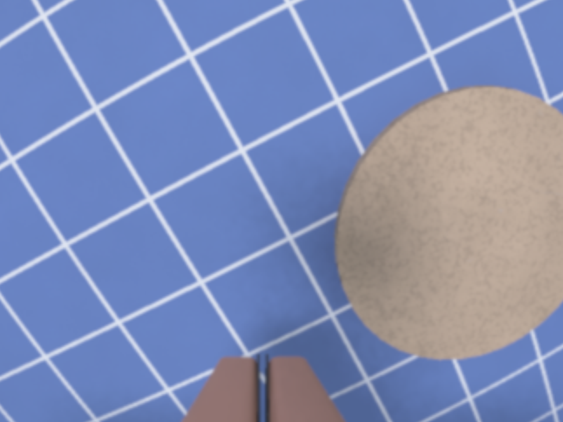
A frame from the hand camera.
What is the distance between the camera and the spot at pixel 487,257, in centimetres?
about 17.1 cm
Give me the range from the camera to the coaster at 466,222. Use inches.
about 6.6 in
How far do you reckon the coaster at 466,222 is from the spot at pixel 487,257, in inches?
about 0.6 in
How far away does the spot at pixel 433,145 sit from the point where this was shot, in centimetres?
about 15.8 cm
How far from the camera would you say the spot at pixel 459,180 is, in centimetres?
about 16.2 cm
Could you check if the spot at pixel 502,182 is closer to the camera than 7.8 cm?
no
